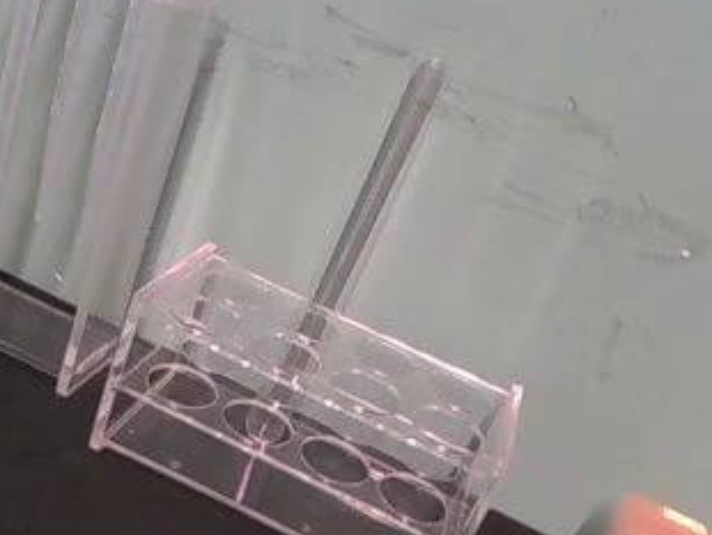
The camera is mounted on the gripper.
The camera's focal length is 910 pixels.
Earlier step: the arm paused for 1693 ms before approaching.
Prompt: How far from the camera would you say the spot at pixel 428,265 is, in mm?
Response: 404 millimeters

Prompt: Give the 3D distance separating the spot at pixel 233,389 and the low rack located at 313,439. [mm]
Response: 44 millimeters

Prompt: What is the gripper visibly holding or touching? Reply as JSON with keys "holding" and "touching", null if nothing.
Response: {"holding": null, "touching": null}

Prompt: Please report the distance between the lens and the low rack located at 313,439. [mm]
Response: 402 millimeters

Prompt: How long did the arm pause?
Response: 1693 ms

Prompt: Is the spot at pixel 364,56 in excess of 610 millimeters from the lens? Write 1 for yes and 0 for no.
Response: 0

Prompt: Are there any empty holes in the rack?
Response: Yes, there are.

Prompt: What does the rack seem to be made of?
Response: It seems to be made of clear plastic.

